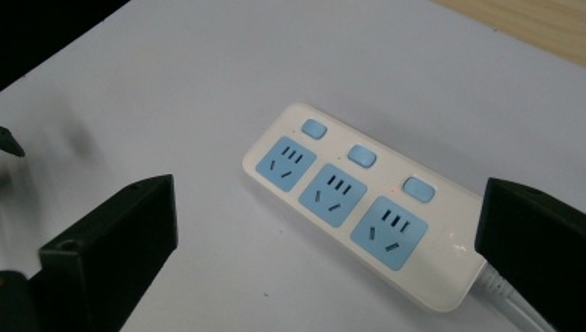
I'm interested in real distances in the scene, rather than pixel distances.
Find the distance between point (9,125) and point (213,110). Tell me briefly. Answer: It comes to 279 mm.
Depth-wise, which is further back, point (213,110) or point (9,125)? Tell me briefly. Answer: Point (9,125) sits farther back.
Next: point (280,288) or point (2,49), which is closer to the camera? Tell me briefly. Answer: Point (280,288) is closer.
Of point (124,90) and point (375,234), which one is farther from the camera? Tell me briefly. Answer: Point (124,90), it's more distant.
Distance of point (427,69) from the lens? Tell me briefly. Answer: Around 269 mm.
Could you tell me how far apart point (375,234) and point (280,288) really are? Tell me briefly. Answer: Just about 77 mm.
For the log: distance between point (2,49) and point (427,69)? Tell me briefly. Answer: About 575 mm.
